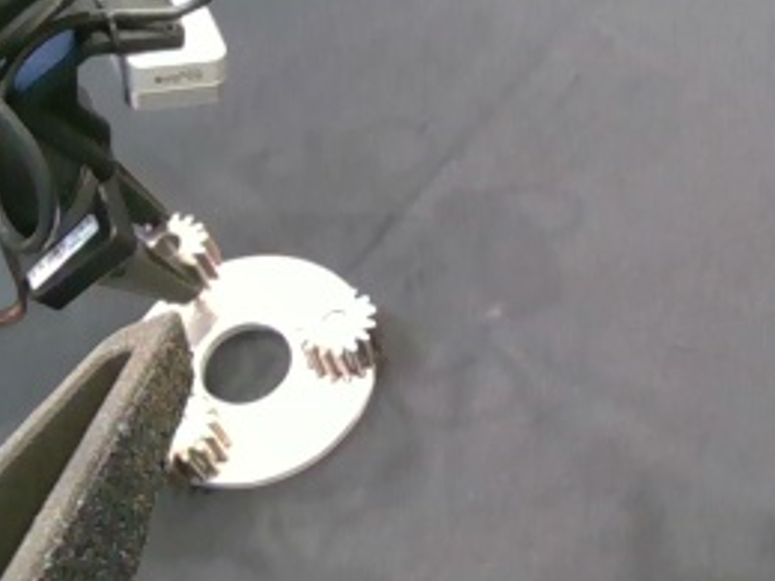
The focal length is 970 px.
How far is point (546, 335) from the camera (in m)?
0.52
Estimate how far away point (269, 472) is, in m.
0.48
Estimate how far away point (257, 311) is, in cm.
52.9
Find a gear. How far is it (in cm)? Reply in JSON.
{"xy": [338, 341], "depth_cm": 49.2}
